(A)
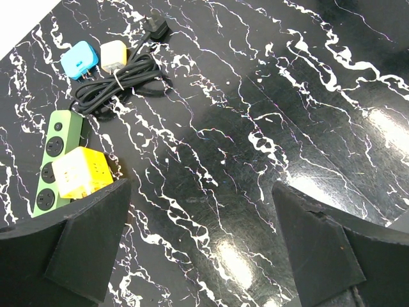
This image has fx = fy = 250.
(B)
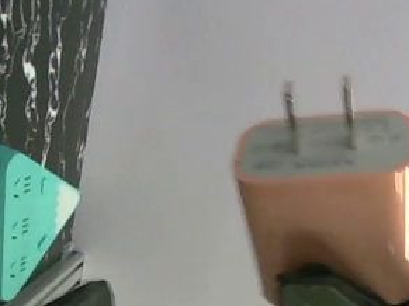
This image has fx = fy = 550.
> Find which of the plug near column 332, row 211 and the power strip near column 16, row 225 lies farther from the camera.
power strip
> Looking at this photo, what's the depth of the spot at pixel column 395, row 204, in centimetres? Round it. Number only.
12
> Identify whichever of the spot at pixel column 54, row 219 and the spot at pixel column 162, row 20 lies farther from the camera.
spot at pixel column 162, row 20
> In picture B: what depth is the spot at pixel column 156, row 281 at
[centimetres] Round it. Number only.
82
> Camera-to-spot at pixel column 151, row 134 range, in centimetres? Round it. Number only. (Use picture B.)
78
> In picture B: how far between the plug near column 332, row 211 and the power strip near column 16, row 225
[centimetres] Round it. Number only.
45
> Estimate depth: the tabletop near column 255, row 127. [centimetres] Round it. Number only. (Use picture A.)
37
